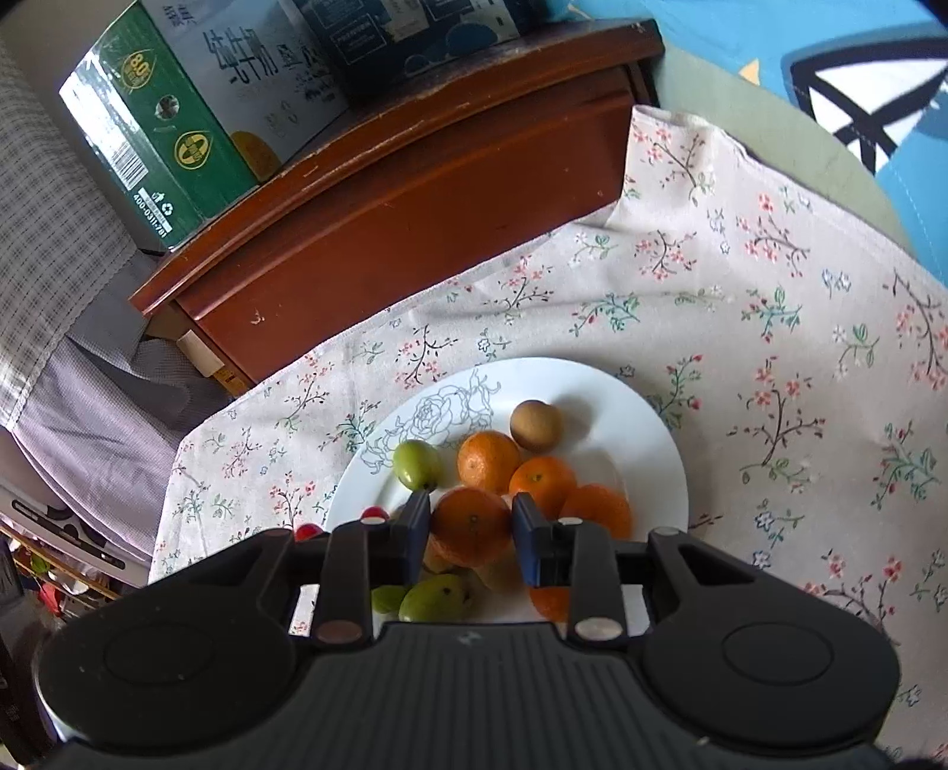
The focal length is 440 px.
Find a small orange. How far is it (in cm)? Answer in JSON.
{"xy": [489, 458], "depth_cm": 21.7}
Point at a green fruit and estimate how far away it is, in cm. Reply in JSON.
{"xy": [416, 464], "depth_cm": 24.1}
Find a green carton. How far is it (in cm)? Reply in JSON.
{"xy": [172, 159], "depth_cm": 23.7}
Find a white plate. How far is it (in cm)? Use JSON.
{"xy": [617, 442], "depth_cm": 21.7}
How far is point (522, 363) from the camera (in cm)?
27.3
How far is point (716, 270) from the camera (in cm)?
26.1
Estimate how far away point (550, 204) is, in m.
0.33
